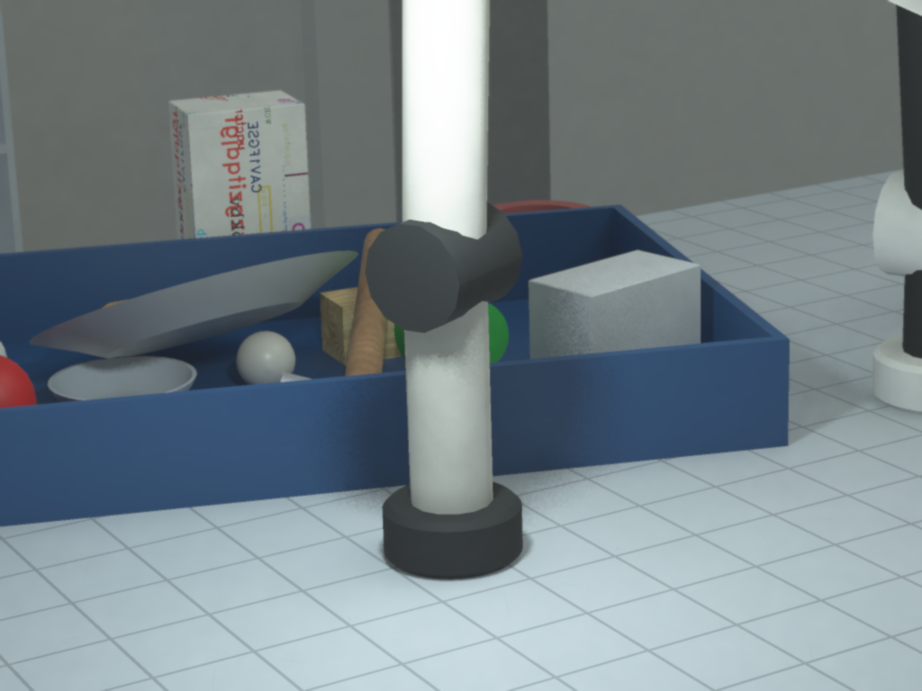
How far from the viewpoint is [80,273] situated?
1753 millimetres

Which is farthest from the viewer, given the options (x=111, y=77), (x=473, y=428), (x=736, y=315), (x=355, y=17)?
(x=111, y=77)

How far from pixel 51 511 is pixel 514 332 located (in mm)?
478

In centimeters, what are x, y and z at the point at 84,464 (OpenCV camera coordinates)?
(-23.5, 7.4, 138.9)

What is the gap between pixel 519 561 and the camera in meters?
1.312

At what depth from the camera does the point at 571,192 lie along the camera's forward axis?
4.419 m

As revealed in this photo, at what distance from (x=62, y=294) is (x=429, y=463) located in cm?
56.4

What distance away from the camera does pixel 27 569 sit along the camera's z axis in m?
1.321

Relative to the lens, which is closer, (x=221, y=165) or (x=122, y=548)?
(x=122, y=548)

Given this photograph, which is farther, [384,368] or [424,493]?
[384,368]

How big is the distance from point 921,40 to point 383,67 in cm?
209.2

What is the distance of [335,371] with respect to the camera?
1667mm

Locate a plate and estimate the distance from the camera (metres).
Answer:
(196, 308), 1.528 metres

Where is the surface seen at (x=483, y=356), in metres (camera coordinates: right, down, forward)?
(0.013, 0.006, 1.277)

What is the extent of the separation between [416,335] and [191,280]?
54.3 centimetres

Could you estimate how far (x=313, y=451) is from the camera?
4.656 feet

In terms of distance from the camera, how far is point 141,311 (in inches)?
59.73

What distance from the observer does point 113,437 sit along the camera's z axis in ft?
4.555

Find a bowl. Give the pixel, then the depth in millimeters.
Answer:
(122, 378), 1623 millimeters
